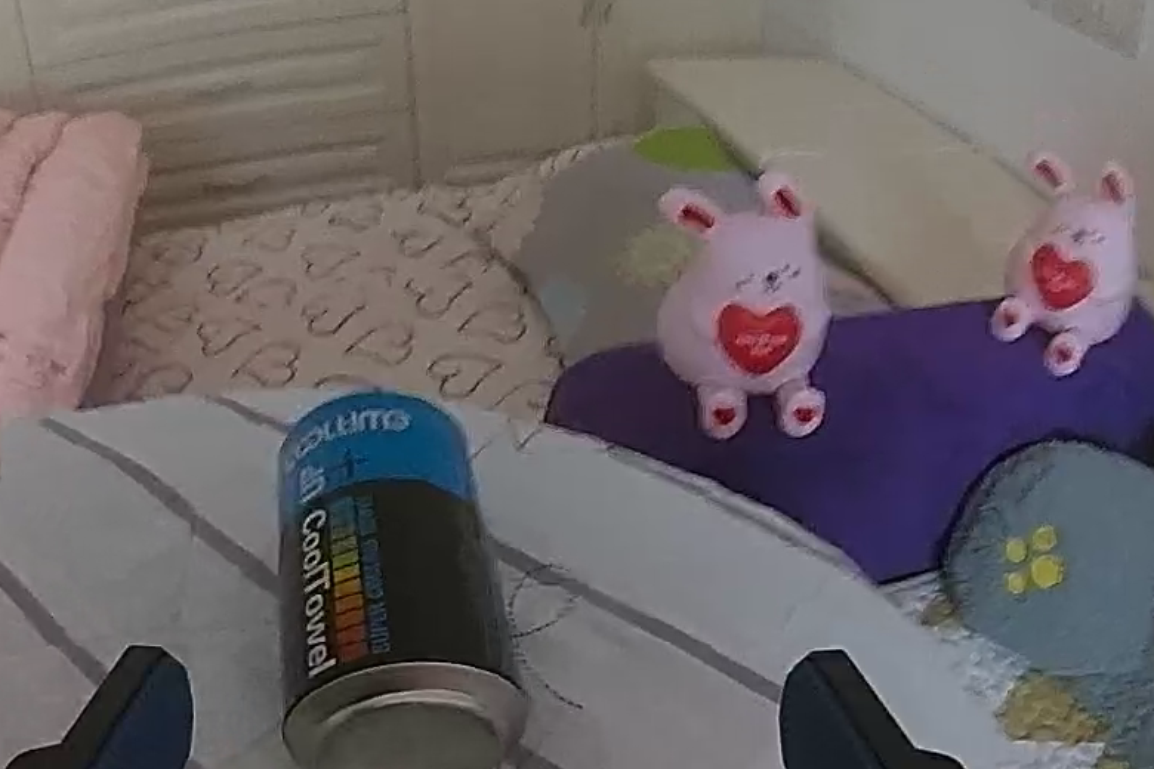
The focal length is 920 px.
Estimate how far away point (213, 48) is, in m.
1.663
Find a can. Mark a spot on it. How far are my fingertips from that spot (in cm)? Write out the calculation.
Where the fingertips would meet: at (487, 677), depth ≈ 12.9 cm
Can: at (404, 695), depth ≈ 20.9 cm
Forward = object depth − fingertip depth = 20.9 − 12.9 = 8.0 cm
Right of the fingertips ≈ -1.9 cm
Down from the fingertips ≈ 2.7 cm
Straight-line distance = √(forward² + right² + down²) = √(8.0² + (-1.9)² + 2.7²) = 8.7 cm
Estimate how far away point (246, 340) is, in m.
1.191
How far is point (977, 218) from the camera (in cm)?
103.9
